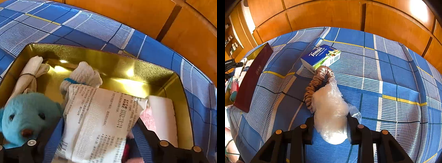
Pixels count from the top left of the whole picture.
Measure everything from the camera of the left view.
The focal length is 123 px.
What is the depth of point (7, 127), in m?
0.090
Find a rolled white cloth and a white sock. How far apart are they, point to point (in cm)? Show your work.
Rolled white cloth: pixel (29, 75), depth: about 15.0 cm
White sock: pixel (84, 75), depth: about 14.4 cm
Gap in the image plane: about 7.9 cm
Depth gap = 15.0 - 14.4 = 0.6 cm
Straight-line distance = sqrt(gap in the image plane^2 + depth gap^2) = sqrt(7.9^2 + 0.6^2) = 7.9 cm
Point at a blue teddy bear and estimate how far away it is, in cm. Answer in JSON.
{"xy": [26, 118], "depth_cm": 9.3}
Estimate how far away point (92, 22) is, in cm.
30.3
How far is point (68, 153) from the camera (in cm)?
9.4
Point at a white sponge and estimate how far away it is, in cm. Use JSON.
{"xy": [164, 114], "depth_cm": 17.1}
